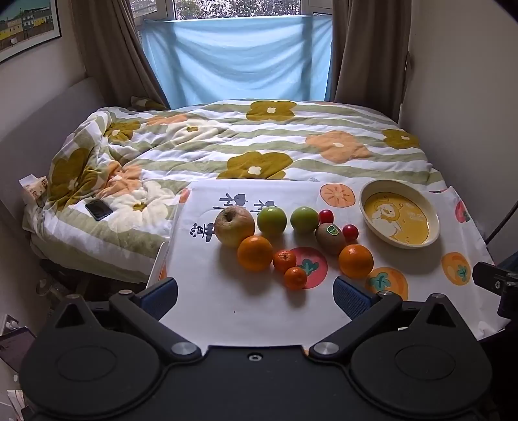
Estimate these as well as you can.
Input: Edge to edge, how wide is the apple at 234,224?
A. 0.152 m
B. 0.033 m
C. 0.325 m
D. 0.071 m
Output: D
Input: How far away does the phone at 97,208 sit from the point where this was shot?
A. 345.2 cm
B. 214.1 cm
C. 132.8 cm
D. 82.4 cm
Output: D
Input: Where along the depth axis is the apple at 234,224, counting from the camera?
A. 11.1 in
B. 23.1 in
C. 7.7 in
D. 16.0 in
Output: D
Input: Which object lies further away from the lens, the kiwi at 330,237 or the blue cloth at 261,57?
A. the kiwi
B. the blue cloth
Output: B
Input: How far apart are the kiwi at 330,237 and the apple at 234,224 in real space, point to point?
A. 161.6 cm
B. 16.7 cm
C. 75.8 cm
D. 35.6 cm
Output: B
